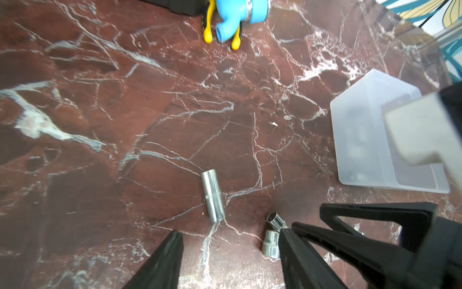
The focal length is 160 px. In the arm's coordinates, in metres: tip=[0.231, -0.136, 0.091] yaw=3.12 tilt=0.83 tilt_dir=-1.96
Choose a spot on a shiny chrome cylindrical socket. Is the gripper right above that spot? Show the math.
Shiny chrome cylindrical socket: at (212, 192)
Spot straight below the gripper: (201, 218)
Gap right in the picture ≈ 0.006 m
Gap up in the picture ≈ 0.024 m
Picture right, in the arm's axes = (cos(yaw), sin(yaw)) = (cos(3.12), sin(3.12)) = (-1.000, 0.022)
Picture up, in the arm's axes = (-sin(yaw), cos(yaw)) = (-0.022, -1.000)
Move = gap right × picture right + gap up × picture up = 0.006 × (-1.000, 0.022) + 0.024 × (-0.022, -1.000) = (-0.007, -0.024) m
Target = tip + move = (0.231, -0.136) + (-0.007, -0.024) = (0.224, -0.160) m
Length of the move = √((-0.007)² + (-0.024)²) = 0.025 m
Lined up (within 0.02 m)? 0.025 ≥ 0.02, so no
